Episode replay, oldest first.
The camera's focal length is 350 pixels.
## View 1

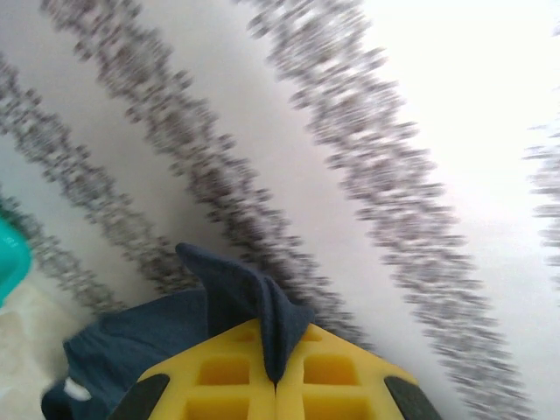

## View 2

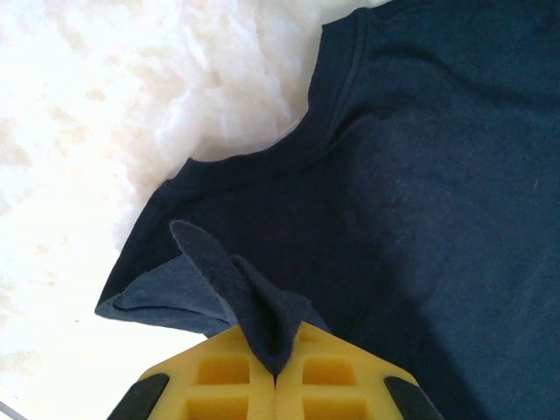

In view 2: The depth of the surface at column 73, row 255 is 10 inches.
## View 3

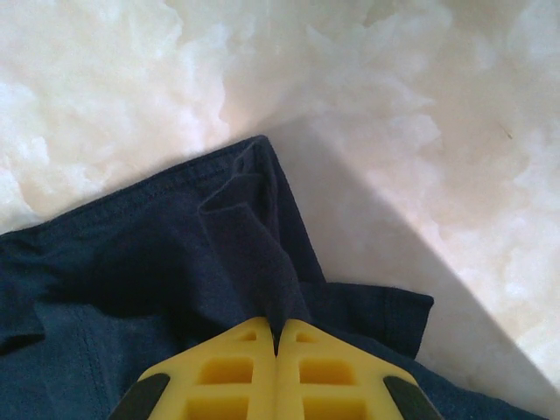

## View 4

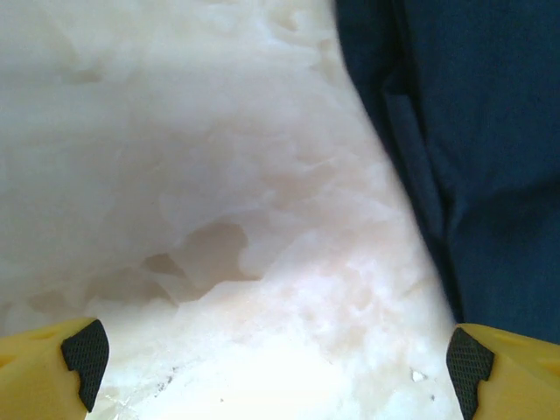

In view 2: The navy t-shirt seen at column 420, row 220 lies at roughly 11 inches from the camera.
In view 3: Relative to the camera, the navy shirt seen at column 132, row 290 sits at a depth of 6 inches.
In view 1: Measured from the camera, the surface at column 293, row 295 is 15 inches away.
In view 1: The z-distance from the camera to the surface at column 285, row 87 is 10 inches.
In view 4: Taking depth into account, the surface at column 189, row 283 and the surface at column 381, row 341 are 4 inches apart.
